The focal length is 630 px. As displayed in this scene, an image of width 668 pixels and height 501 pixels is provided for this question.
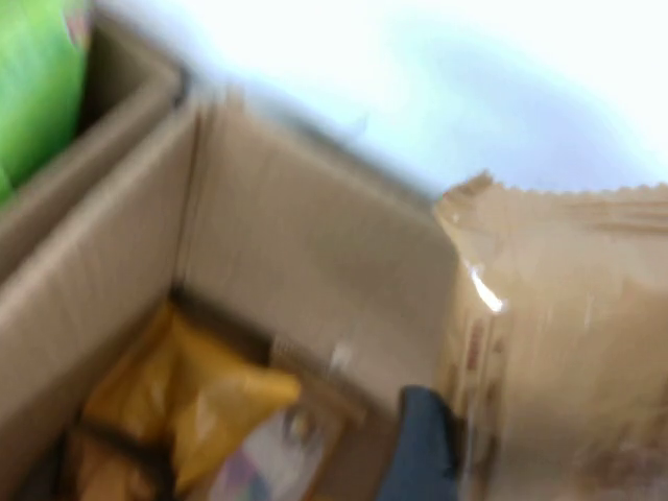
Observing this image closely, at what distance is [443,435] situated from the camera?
0.313 ft

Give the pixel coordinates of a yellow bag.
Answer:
(189, 408)

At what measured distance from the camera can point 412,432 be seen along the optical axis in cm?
9.6
